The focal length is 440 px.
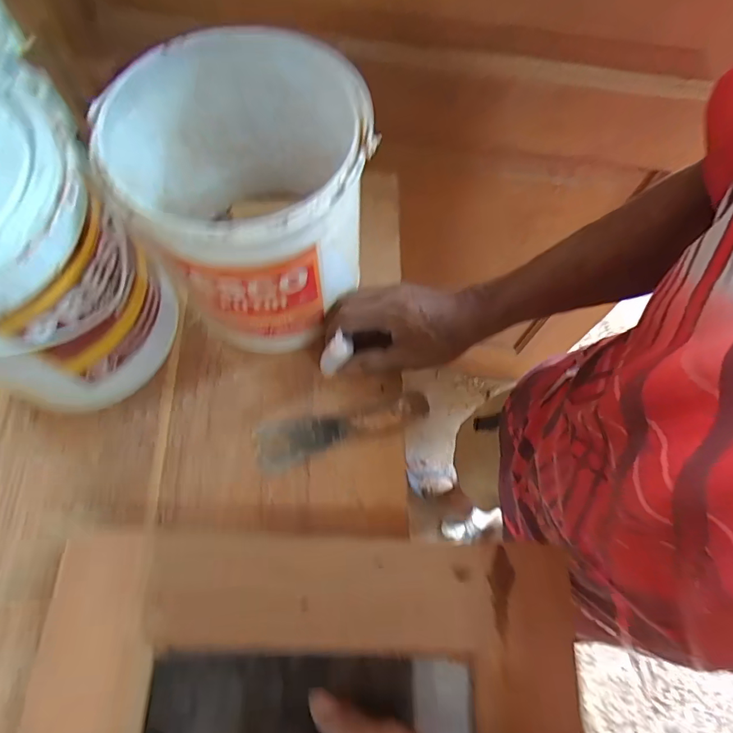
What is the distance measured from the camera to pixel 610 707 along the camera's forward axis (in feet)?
3.49

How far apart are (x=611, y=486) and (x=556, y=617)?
0.12 m

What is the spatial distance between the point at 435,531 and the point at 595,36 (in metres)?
1.09

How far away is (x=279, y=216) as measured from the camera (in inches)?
10.59

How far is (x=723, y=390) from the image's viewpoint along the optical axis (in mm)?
215

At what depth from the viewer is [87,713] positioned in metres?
0.34

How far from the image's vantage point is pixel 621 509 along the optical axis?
1.003 ft

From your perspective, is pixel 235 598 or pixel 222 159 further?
pixel 222 159

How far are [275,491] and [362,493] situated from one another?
80mm

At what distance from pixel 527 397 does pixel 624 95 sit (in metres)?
0.41

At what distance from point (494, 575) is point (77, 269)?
382 millimetres

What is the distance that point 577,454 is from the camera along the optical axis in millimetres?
380

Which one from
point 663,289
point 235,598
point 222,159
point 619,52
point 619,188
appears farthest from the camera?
point 619,188

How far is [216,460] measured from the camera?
411mm

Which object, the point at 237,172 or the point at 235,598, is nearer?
the point at 235,598

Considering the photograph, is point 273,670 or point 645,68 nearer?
point 273,670

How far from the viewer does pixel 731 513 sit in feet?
0.73

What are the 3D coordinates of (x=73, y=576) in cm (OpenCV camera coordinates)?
(-24.4, 17.5, 37.0)

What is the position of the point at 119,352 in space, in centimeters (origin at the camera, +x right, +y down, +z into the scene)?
(-21.4, -1.2, 38.3)

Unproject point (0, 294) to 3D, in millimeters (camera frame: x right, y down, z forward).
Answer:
(-217, -43, 263)

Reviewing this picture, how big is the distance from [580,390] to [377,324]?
19.5 centimetres

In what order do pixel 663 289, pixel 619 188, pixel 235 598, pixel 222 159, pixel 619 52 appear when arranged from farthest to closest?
pixel 619 188
pixel 619 52
pixel 222 159
pixel 235 598
pixel 663 289

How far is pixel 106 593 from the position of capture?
364 mm
